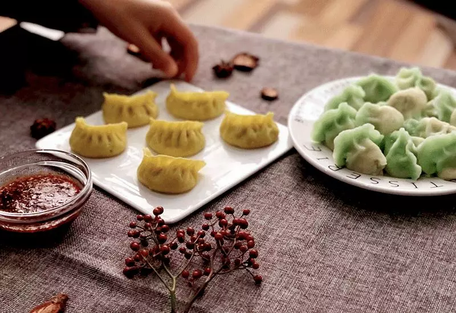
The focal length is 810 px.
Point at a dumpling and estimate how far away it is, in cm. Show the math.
Position in the image: (168, 173)
Opposite edges: (137, 170), (197, 176)
Apparent size = sqrt((197 - 137)**2 + (176 - 170)**2) = 60 px
Real size ~ 6.2 cm
Depth = focal length * real size / apparent size = 810 * 6.2 / 60 = 83.7 cm
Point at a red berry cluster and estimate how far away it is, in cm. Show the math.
Position in the image: (223, 246)
Opposite edges: (186, 258), (252, 236)
Apparent size = sqrt((252 - 186)**2 + (258 - 236)**2) = 70 px
Real size ~ 6.5 cm
Depth = focal length * real size / apparent size = 810 * 6.5 / 70 = 75.2 cm
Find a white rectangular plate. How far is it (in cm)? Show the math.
Position in the image: (212, 154)
Opposite edges: (38, 147), (289, 149)
Apparent size = sqrt((289 - 38)**2 + (149 - 147)**2) = 251 px
Real size ~ 27.2 cm
Depth = focal length * real size / apparent size = 810 * 27.2 / 251 = 87.8 cm
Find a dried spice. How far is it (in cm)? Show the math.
Position in the image: (245, 62)
Opposite edges: (231, 61), (257, 62)
Apparent size = sqrt((257 - 231)**2 + (62 - 61)**2) = 26 px
Real size ~ 3.5 cm
Depth = focal length * real size / apparent size = 810 * 3.5 / 26 = 109.0 cm
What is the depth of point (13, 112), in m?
0.978
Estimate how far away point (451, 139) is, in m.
0.828
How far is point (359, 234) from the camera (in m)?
0.799
